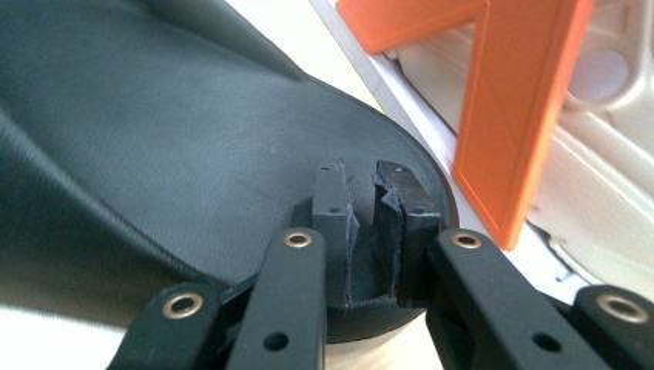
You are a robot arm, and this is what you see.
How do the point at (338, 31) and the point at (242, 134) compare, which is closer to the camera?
point at (242, 134)
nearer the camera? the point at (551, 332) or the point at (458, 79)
point at (551, 332)
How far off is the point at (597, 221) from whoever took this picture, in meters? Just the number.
0.121
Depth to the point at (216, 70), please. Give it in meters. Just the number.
0.135
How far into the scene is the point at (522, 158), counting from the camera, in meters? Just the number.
0.112
